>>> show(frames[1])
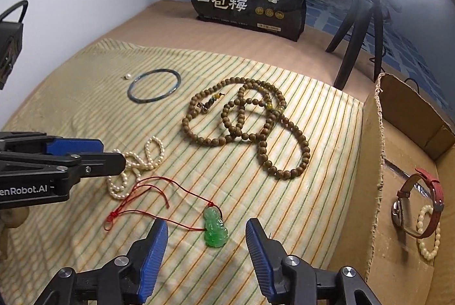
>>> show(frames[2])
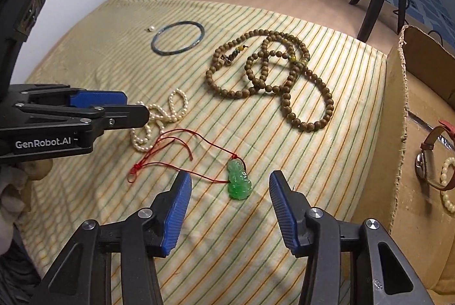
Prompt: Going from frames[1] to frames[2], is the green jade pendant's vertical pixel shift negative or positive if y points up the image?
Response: positive

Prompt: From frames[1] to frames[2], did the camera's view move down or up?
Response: down

